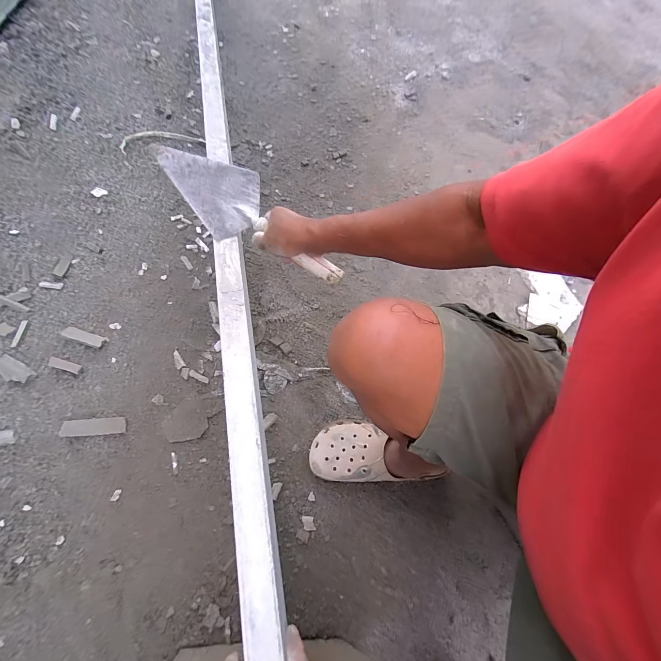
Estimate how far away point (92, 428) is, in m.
0.607
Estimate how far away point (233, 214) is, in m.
0.504
